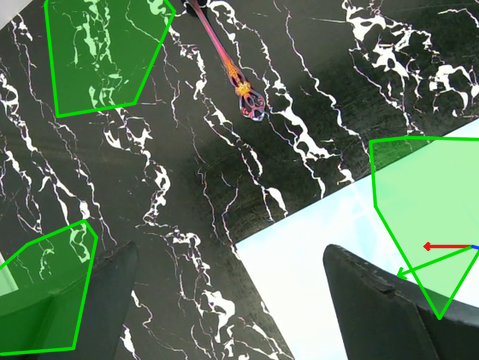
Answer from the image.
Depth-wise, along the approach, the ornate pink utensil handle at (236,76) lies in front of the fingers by 23.0 centimetres.
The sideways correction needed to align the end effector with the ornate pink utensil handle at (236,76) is 0.2 centimetres right.
